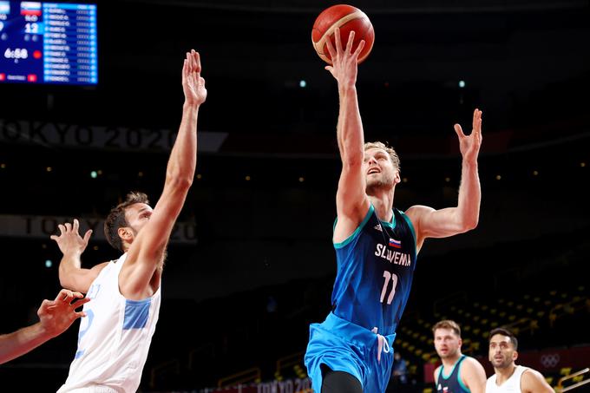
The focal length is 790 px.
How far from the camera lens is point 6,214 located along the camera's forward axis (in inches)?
763

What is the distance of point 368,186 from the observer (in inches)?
185

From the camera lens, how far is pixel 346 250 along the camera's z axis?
4.42 m

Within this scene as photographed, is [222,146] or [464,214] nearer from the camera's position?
[464,214]

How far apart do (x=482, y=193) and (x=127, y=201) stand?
771 inches

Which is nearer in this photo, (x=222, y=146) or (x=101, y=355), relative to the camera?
(x=101, y=355)

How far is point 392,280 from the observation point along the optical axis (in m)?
4.51

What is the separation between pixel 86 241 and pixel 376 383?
7.36 feet

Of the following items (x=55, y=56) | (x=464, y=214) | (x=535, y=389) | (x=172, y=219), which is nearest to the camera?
(x=172, y=219)

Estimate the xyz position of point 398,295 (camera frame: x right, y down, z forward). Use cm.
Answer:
(60, 57, 457)

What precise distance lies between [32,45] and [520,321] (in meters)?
12.3

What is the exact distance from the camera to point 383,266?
4457mm

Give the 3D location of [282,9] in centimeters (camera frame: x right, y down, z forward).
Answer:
(-34, -509, 2144)

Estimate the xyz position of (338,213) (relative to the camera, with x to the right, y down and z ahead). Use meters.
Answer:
(0.25, 0.10, 4.43)

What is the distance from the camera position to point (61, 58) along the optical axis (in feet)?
57.8

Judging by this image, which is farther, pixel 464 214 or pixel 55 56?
pixel 55 56

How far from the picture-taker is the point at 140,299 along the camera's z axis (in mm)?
4055

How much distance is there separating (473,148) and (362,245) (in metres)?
1.02

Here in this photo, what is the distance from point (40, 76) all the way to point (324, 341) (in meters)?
14.7

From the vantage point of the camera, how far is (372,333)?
4.39m

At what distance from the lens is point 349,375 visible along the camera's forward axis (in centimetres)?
414

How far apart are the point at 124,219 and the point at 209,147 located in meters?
15.9

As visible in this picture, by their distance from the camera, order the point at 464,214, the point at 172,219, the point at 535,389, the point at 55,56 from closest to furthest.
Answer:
the point at 172,219, the point at 464,214, the point at 535,389, the point at 55,56
